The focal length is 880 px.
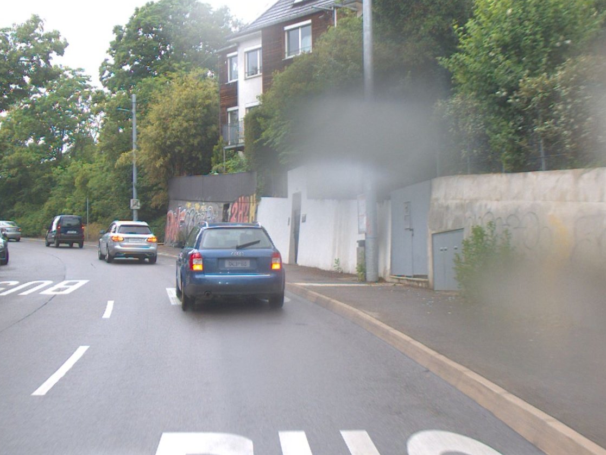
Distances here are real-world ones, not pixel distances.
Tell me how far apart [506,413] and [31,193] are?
252 feet

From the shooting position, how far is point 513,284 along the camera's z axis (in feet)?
39.8

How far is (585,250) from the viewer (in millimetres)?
11155

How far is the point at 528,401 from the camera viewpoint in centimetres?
669

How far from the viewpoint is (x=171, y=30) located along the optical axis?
2526 inches

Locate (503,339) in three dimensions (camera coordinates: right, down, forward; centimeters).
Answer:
(227, 121, 1004)

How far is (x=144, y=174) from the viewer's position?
175 feet

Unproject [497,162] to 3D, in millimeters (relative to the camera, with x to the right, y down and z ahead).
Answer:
(3265, -1051, 14859)

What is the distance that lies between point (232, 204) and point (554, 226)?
27089 mm

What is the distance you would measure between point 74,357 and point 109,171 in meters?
54.4

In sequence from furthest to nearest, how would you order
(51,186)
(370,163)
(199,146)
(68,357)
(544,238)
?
(51,186) → (199,146) → (370,163) → (544,238) → (68,357)

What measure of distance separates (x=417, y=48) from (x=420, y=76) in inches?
41.1

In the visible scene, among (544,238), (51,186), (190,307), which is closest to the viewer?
(544,238)

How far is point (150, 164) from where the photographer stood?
1925 inches

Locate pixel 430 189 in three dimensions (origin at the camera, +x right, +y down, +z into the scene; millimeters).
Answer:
(2557, -732, 17648)

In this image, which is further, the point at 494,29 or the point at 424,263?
the point at 424,263

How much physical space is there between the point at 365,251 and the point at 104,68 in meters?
49.5

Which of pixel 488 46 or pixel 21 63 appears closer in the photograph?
pixel 488 46

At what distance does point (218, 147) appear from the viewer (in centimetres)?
4717

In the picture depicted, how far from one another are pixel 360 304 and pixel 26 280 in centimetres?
1123

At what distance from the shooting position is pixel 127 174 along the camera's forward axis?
54921 mm

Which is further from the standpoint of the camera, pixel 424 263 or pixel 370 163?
pixel 370 163

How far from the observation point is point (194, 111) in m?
47.8
